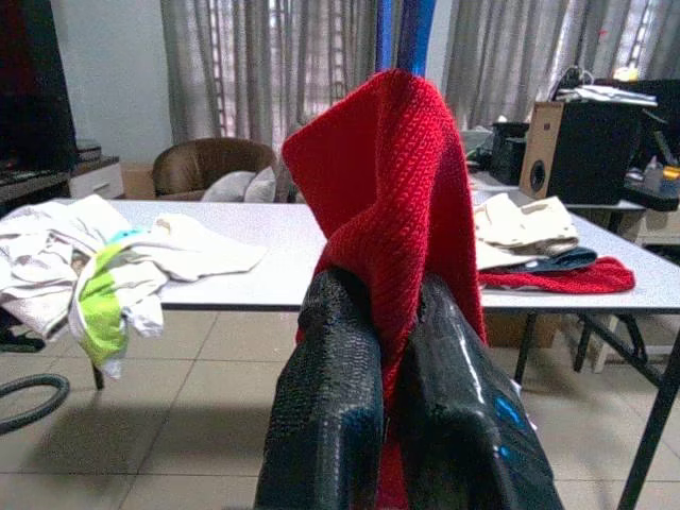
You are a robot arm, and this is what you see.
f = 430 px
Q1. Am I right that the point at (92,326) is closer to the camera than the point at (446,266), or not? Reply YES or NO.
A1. NO

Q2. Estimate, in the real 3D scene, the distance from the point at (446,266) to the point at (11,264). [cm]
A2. 90.1 centimetres

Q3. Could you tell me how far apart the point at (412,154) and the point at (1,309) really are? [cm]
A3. 91.0 centimetres

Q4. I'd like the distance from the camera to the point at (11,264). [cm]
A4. 75.6 centimetres

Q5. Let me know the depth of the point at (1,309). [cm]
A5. 74.2 centimetres

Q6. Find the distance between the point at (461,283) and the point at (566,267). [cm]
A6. 88.6 centimetres

